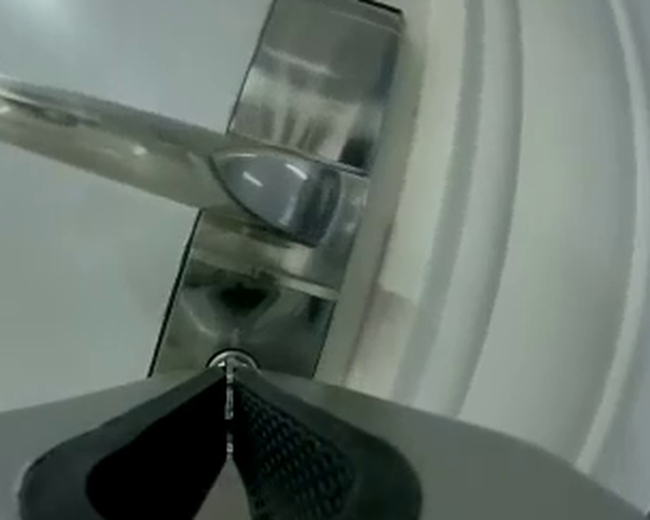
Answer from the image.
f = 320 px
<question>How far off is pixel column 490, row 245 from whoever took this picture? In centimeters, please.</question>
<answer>12.6</answer>
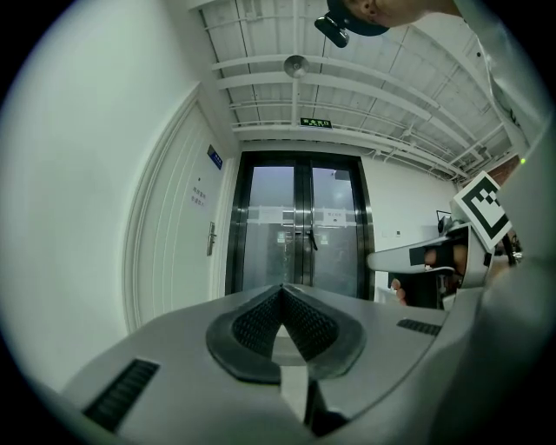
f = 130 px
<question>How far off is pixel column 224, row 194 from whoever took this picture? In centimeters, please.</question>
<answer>139.8</answer>
